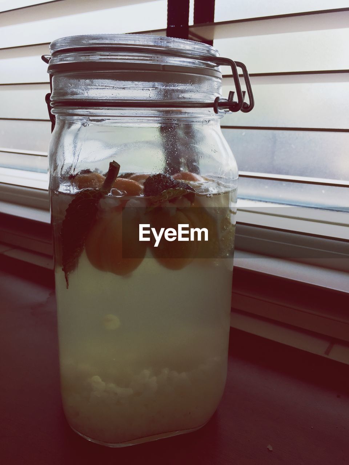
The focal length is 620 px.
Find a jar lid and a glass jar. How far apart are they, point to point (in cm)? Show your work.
Jar lid: at (133, 53), depth ≈ 34.5 cm
Glass jar: at (103, 252), depth ≈ 35.8 cm
Offset in the image plane ≈ 11.3 cm
Depth offset = 35.8 - 34.5 = 1.3 cm
Total distance = √(offset in the image plane² + depth offset²) = √(11.3² + 1.3²) = 11.4 cm
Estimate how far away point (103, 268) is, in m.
0.36
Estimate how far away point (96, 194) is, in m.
0.35
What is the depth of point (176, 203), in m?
0.36
